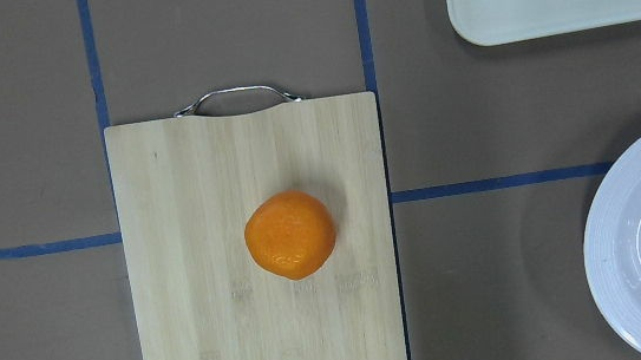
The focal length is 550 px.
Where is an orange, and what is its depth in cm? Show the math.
Location: (289, 233)
Edge pixels: (261, 265), (323, 203)
Span in pixels = sqrt((323 - 261)^2 + (265 - 203)^2) = 88 px
True span ≈ 7.1 cm
Depth = focal length * true span / span in pixels = 550 * 7.1 / 88 = 44.4 cm
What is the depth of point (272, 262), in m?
0.43
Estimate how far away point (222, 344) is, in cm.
50.7
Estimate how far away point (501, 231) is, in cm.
49.4
